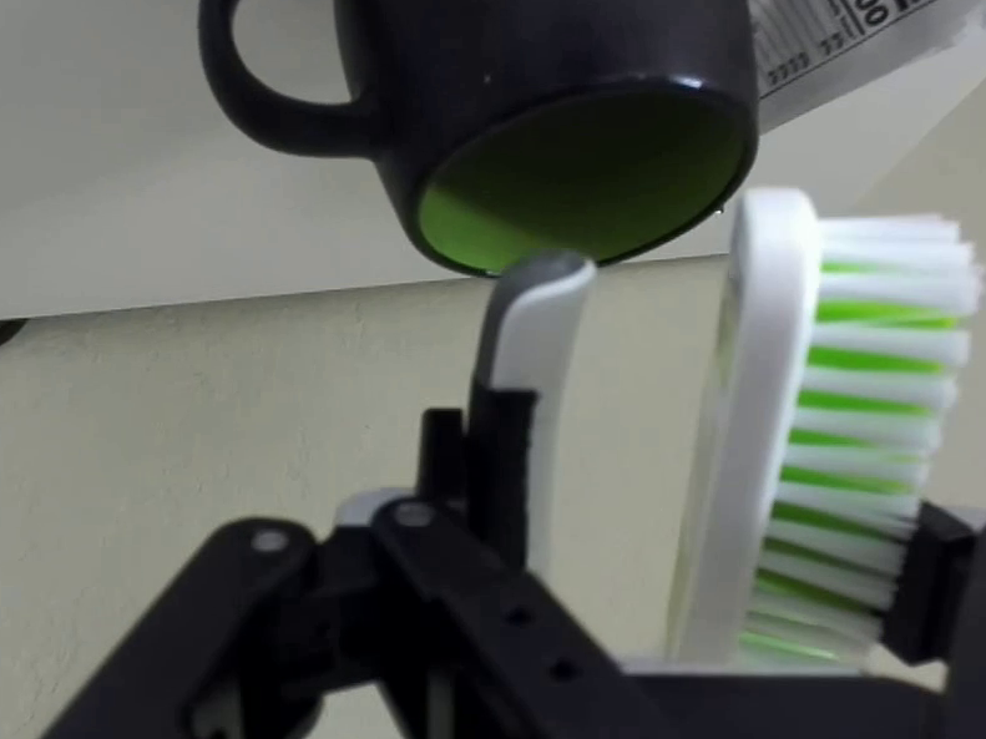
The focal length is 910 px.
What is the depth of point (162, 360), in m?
0.48
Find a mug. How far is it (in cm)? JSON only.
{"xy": [547, 116], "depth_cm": 19.4}
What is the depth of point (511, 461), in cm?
13.9
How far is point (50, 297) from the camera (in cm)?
44.7
